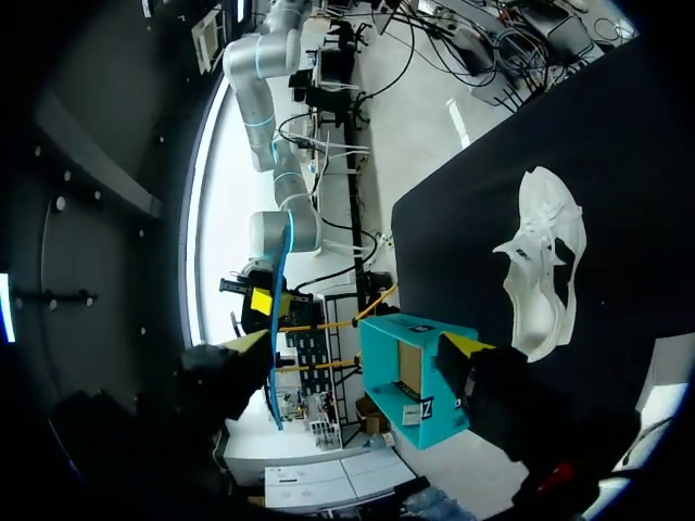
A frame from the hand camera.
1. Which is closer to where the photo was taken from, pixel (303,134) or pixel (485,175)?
pixel (485,175)
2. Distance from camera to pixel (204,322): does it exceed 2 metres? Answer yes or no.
Yes.
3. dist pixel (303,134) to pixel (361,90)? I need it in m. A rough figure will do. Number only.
1.2
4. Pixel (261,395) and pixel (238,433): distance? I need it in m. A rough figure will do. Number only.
1.0
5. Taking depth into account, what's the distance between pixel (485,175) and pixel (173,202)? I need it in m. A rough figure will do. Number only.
3.7
